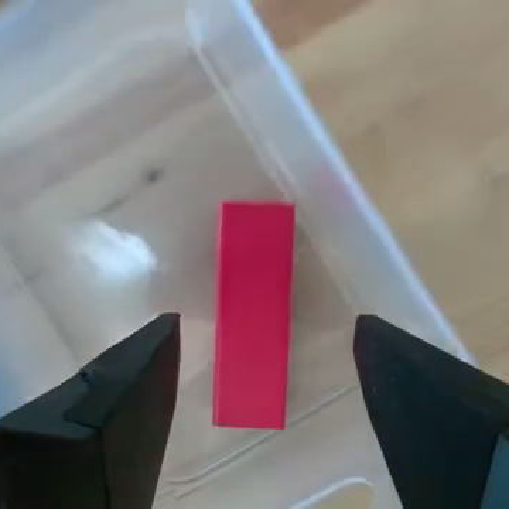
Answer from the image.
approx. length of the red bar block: 4 in
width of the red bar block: 1 in
